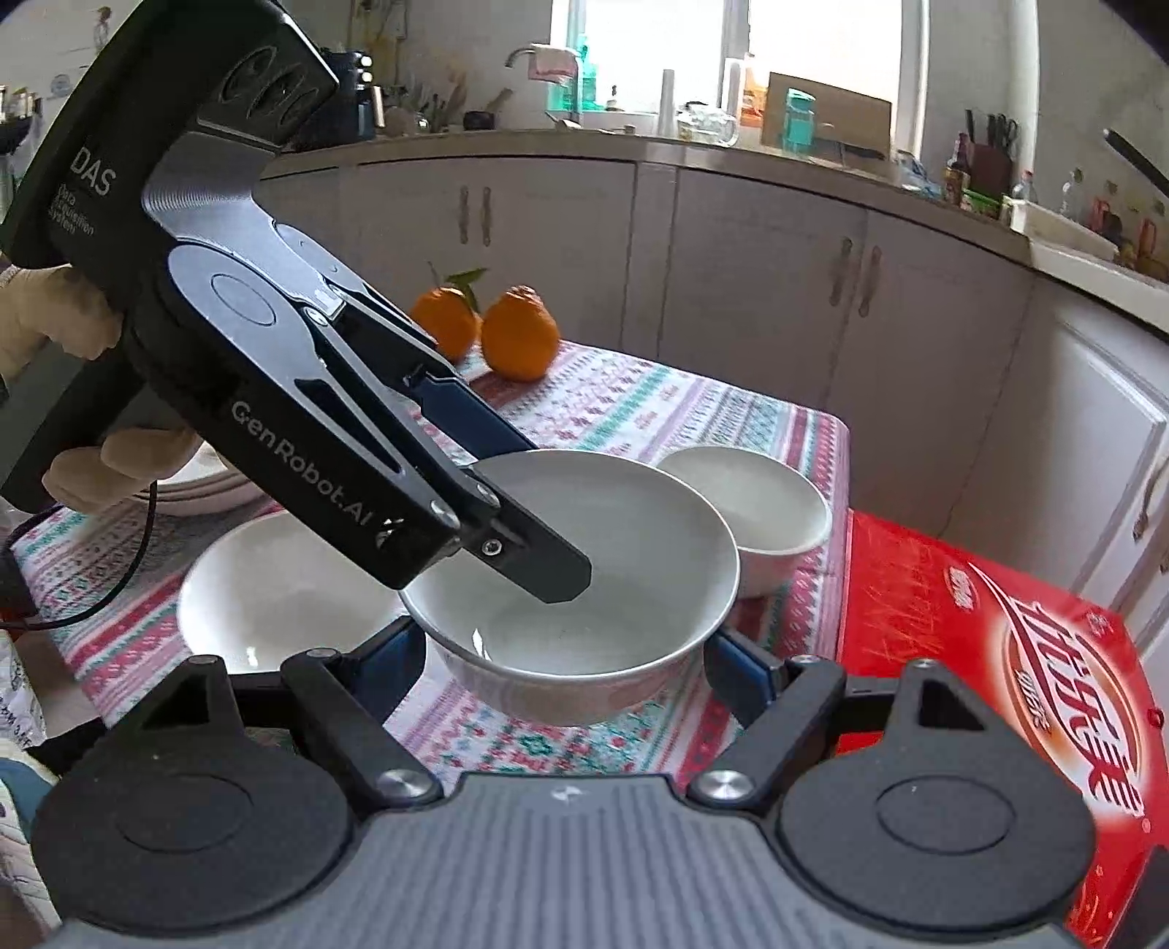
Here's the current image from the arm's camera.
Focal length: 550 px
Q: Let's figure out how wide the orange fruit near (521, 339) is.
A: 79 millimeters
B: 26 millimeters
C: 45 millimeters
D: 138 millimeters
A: A
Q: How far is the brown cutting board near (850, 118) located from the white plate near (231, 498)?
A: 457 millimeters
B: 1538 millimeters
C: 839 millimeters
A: B
